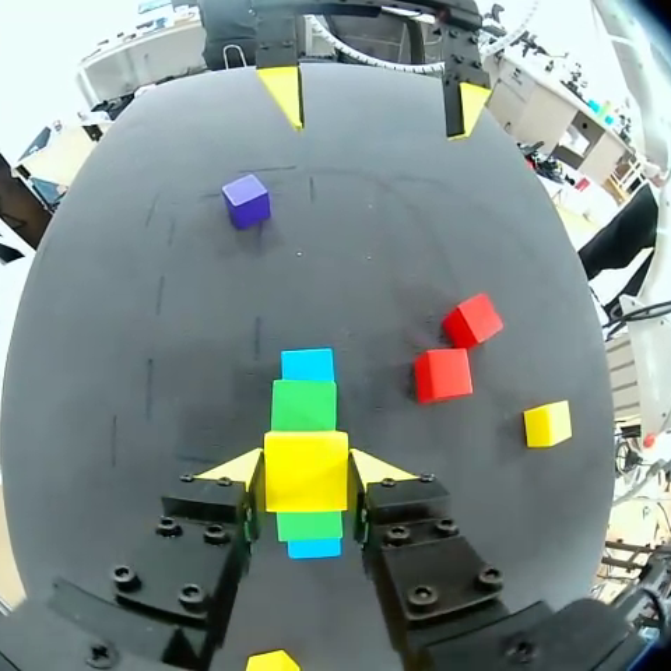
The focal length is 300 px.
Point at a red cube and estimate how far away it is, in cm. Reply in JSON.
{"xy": [439, 369], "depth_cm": 17.1}
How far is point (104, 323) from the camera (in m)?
0.212
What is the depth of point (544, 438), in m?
0.160
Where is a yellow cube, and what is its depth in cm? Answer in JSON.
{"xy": [306, 462], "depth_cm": 9.9}
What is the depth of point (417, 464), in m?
0.181
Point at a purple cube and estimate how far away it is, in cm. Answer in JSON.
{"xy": [246, 199], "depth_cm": 21.1}
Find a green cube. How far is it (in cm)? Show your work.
Pixel: (302, 404)
Opposite edges: (273, 406), (336, 406)
Span in the image = 336 - 273 = 63 px
Actual span: about 3.0 cm
Depth = focal length * actual span / span in the image = 300 * 3.0 / 63 = 14.3 cm
